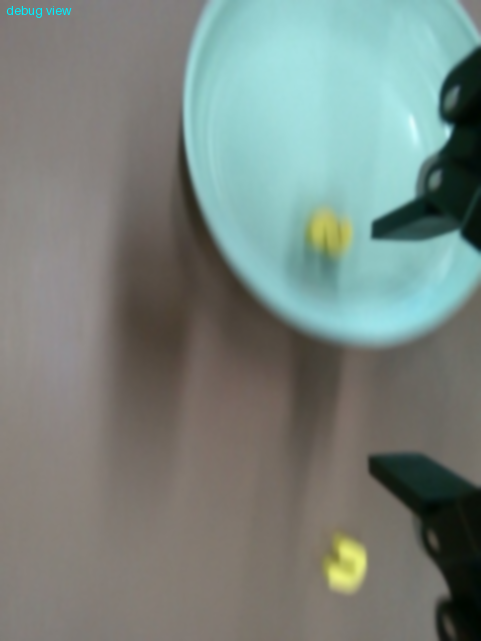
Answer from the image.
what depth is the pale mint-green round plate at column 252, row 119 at 19.2 cm
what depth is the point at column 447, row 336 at 25.3 cm
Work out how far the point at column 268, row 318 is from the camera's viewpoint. 20.8 cm
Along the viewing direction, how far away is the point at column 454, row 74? 9.7 cm
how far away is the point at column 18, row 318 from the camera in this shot 16.8 cm
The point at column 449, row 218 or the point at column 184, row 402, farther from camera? The point at column 184, row 402
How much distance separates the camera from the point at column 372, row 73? 21.6 cm
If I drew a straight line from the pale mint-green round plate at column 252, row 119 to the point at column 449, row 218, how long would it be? 11.9 cm
